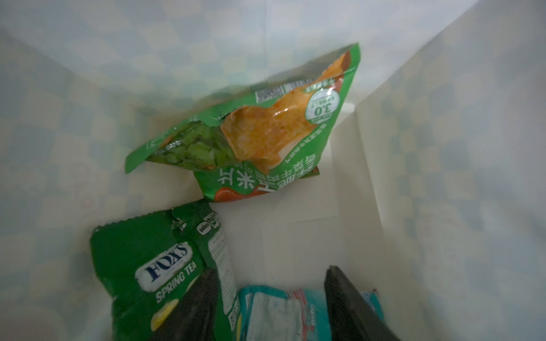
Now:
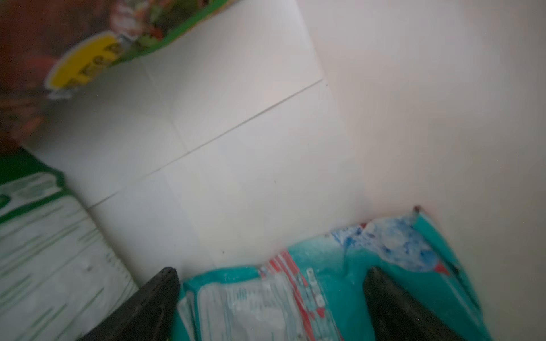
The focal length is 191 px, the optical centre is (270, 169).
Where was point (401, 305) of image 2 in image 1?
on the gripper
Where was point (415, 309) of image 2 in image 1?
on the gripper
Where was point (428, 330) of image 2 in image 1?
on the gripper
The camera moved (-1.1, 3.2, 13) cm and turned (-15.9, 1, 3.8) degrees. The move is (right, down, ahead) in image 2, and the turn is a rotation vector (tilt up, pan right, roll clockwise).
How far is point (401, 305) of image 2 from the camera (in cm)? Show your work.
Same point in image 1: it moves with the camera, so can't triangulate
Estimated depth ≈ 7.0 cm
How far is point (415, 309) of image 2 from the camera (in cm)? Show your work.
Same point in image 1: it moves with the camera, so can't triangulate
Estimated depth ≈ 6.7 cm
